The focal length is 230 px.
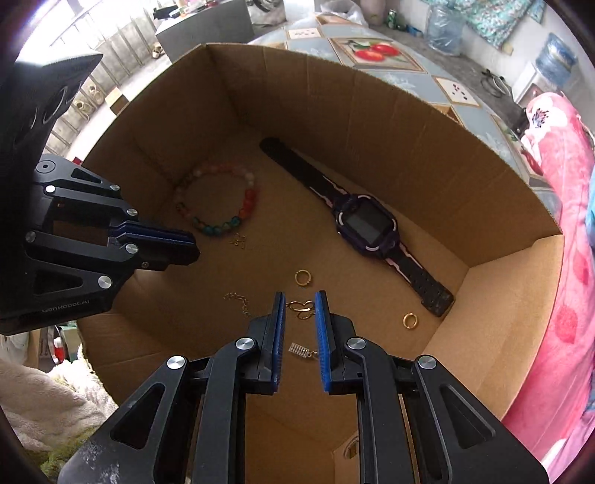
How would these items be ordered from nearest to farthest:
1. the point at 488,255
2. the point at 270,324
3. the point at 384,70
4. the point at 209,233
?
the point at 270,324 → the point at 488,255 → the point at 209,233 → the point at 384,70

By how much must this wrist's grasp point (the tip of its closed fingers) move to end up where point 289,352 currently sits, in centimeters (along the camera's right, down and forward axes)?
(-1.3, 3.9, 4.7)

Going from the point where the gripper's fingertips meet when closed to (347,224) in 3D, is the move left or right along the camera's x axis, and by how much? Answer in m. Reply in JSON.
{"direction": "right", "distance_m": 0.033}

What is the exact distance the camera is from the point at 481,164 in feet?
0.32

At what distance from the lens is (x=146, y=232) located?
11.8 centimetres

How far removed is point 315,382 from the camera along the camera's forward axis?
172 millimetres

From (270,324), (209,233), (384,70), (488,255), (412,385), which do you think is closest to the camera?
(412,385)

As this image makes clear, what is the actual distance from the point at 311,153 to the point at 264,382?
19.4 cm

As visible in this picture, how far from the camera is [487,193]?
110mm

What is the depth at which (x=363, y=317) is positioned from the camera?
178 millimetres

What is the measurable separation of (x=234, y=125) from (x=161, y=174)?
9.5 cm

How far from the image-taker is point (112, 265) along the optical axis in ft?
0.29

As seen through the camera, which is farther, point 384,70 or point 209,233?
point 384,70

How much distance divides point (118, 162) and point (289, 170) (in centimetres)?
15.7

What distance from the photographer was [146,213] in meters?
0.20

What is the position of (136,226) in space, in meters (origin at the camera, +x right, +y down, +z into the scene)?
(-0.103, -0.020, 0.114)

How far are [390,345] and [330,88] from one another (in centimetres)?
19.8

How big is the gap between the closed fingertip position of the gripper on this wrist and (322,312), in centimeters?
3.4

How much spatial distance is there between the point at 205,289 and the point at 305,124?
0.17 metres

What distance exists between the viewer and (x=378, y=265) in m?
0.18

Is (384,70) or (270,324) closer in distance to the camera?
(270,324)

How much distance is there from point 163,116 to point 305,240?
170 millimetres

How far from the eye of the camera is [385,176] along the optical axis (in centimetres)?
16.8

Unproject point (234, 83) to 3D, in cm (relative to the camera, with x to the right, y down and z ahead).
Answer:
(-6.5, -16.3, 16.3)

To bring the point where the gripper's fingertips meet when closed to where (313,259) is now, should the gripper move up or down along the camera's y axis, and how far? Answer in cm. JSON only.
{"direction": "up", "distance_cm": 3.6}

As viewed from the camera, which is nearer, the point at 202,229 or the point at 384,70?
the point at 202,229

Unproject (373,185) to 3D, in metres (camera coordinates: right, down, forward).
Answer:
(0.059, -0.063, 0.186)
